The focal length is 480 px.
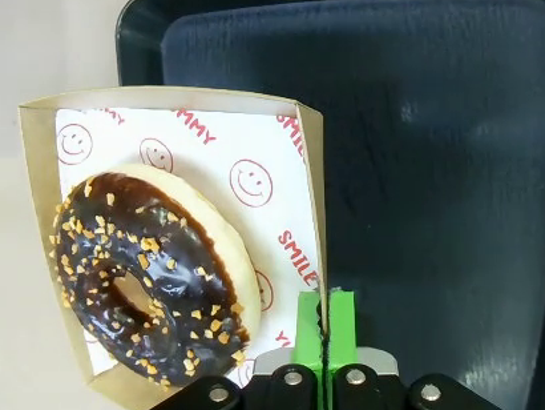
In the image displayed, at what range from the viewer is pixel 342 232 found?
0.980 feet

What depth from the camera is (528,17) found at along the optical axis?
225 mm

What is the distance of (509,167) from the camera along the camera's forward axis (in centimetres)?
25.3

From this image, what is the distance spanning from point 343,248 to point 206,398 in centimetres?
21.2

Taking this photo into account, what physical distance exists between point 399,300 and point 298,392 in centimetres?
21.7

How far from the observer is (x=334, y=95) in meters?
0.274

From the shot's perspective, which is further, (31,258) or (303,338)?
(31,258)

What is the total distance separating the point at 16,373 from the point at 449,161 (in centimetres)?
51.7

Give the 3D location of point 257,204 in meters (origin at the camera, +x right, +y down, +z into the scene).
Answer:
(-0.005, 0.000, 0.157)

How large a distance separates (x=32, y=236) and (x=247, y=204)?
321mm

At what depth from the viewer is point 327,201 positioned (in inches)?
11.64

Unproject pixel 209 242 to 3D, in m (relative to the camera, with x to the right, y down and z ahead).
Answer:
(-0.020, 0.012, 0.148)

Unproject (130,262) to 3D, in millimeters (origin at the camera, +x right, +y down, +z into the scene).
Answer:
(-48, 19, 158)

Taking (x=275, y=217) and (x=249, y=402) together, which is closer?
(x=249, y=402)

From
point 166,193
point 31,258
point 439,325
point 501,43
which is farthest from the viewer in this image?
point 31,258

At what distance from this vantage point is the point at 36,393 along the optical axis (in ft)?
1.609

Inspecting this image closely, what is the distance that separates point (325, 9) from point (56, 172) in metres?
0.171

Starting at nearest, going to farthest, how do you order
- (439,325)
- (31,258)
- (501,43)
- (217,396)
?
(217,396) < (501,43) < (439,325) < (31,258)

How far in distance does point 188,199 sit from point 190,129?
24 mm

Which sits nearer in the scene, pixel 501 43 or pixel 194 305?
pixel 194 305

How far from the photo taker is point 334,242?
303 mm

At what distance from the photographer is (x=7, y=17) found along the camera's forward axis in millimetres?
341

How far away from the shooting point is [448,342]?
0.299m
